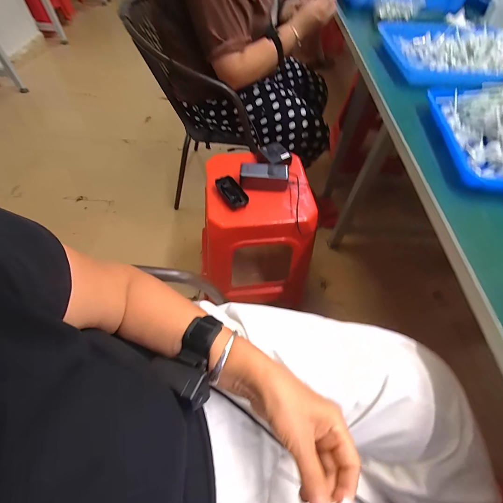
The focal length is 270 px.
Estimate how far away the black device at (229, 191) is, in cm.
68.2
